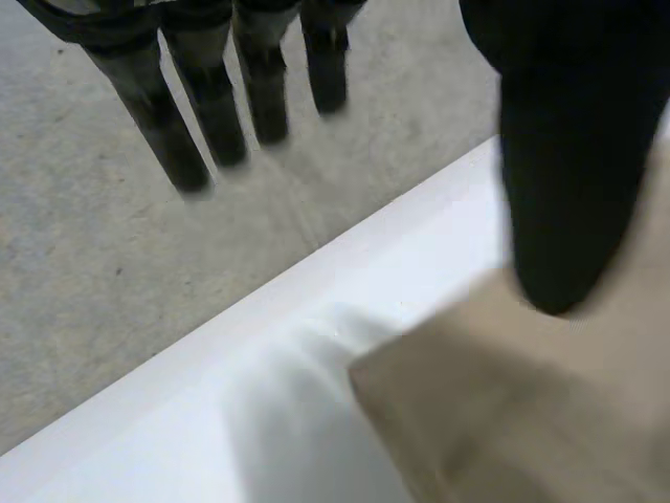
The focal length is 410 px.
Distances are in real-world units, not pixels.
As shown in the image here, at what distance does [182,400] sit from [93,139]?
0.940ft

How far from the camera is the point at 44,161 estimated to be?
410 mm

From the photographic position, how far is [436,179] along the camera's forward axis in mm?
562

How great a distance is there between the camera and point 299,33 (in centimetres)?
50.7

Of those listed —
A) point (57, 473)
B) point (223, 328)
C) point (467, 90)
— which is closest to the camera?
point (57, 473)

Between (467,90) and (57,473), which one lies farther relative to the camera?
(467,90)

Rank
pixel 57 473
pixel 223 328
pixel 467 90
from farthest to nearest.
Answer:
1. pixel 467 90
2. pixel 223 328
3. pixel 57 473

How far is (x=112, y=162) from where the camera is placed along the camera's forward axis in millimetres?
434

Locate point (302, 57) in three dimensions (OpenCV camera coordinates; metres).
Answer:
(-0.042, -0.246, 0.509)

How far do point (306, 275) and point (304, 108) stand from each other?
0.701 feet

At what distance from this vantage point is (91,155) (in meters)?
0.43

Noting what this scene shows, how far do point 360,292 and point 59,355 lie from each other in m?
0.32

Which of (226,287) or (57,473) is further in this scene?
(226,287)

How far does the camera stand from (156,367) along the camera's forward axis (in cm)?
42.2

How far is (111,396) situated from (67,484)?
4.58 inches

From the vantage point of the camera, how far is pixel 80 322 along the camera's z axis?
1.402 ft

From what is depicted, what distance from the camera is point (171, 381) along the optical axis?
0.37 meters

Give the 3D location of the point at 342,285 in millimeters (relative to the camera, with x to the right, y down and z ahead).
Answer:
(6, 29, 388)

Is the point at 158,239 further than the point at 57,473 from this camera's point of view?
Yes

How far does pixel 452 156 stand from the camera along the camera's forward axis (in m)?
0.61

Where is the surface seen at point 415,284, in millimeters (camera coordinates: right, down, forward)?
(60, 23, 315)

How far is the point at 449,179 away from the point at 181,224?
332mm

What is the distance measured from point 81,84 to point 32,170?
10.0 centimetres
